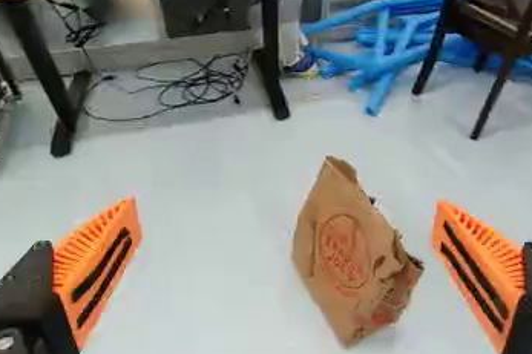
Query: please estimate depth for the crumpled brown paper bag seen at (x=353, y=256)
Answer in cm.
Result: Maybe 88.4 centimeters.
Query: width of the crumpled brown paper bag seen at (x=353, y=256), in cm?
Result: The crumpled brown paper bag seen at (x=353, y=256): about 36.3 centimeters.
